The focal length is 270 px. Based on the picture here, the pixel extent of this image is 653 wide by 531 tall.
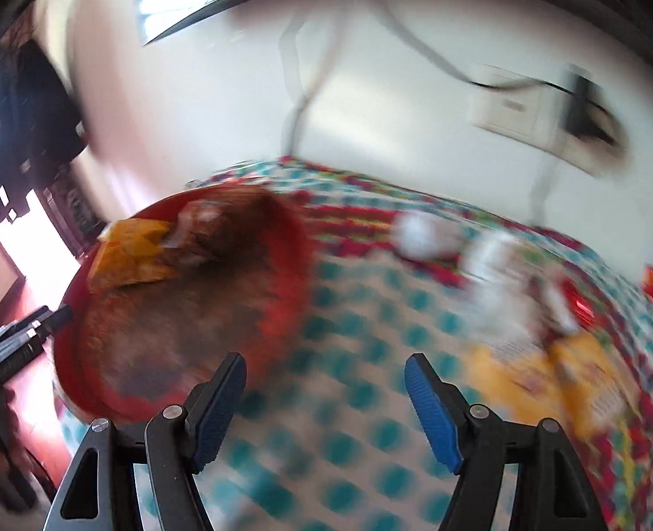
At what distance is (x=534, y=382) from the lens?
13.7 centimetres

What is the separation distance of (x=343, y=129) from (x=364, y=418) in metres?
0.372

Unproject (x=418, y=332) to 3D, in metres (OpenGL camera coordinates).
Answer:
(0.077, -0.055, -0.212)

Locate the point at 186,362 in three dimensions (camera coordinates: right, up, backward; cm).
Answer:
(-12.2, -8.2, -20.1)

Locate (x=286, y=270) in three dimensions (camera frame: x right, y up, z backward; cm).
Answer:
(-4.0, -0.4, -27.1)

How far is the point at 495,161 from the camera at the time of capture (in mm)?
284

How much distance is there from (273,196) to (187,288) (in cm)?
14.2

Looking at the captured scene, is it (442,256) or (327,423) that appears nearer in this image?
(327,423)

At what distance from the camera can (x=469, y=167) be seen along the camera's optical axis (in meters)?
0.312

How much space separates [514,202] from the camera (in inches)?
11.92

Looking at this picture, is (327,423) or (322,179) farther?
(322,179)

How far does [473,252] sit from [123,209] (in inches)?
59.64

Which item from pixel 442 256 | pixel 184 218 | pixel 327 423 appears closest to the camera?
pixel 327 423

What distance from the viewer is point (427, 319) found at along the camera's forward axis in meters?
0.220

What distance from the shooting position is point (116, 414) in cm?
15.9

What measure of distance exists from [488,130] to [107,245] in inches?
18.88

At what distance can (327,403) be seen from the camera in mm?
174

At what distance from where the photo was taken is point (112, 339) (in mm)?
217

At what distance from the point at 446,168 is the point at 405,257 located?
0.543ft

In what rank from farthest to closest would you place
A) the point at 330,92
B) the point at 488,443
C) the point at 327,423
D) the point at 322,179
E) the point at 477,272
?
the point at 322,179, the point at 330,92, the point at 477,272, the point at 327,423, the point at 488,443

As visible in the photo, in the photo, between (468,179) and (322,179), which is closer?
(468,179)

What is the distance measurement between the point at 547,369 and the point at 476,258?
0.107 metres

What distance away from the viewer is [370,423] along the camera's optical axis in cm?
16.3
